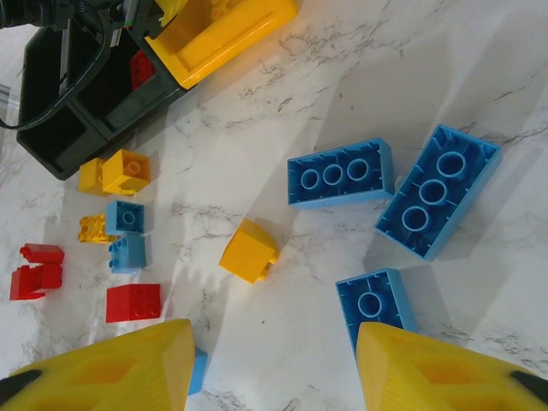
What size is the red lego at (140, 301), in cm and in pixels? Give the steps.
Real size ≈ 4.9 cm
Edge pixels: (106, 304), (160, 300)
Size in the image = sqrt((160 - 106)^2 + (304 - 300)^2) = 54 px
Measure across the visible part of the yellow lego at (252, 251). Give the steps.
Real size ≈ 3.7 cm
Edge pixels: (237, 275), (265, 231)
Size in the image = sqrt((265 - 237)^2 + (275 - 231)^2) = 52 px
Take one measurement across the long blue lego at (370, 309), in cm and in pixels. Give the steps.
Real size ≈ 3.5 cm
Edge pixels: (345, 318), (407, 298)
Size in the image = sqrt((407 - 345)^2 + (318 - 298)^2) = 65 px
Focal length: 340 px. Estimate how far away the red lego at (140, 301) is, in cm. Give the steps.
Distance from the camera = focal length * real size / size in the image = 340 * 4.9 / 54 = 30.9 cm
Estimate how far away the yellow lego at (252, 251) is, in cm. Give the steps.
Distance from the camera = focal length * real size / size in the image = 340 * 3.7 / 52 = 24.2 cm
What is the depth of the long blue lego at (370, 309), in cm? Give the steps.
Distance from the camera = focal length * real size / size in the image = 340 * 3.5 / 65 = 18.3 cm
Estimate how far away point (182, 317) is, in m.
0.294
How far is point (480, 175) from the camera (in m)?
0.156
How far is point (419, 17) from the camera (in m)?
0.212
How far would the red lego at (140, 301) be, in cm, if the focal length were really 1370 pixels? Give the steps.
Distance from the camera = focal length * real size / size in the image = 1370 * 4.9 / 54 = 124.3 cm
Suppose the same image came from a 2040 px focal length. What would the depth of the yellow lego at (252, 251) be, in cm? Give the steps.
Distance from the camera = focal length * real size / size in the image = 2040 * 3.7 / 52 = 145.2 cm
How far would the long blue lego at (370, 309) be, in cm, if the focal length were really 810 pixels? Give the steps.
Distance from the camera = focal length * real size / size in the image = 810 * 3.5 / 65 = 43.6 cm
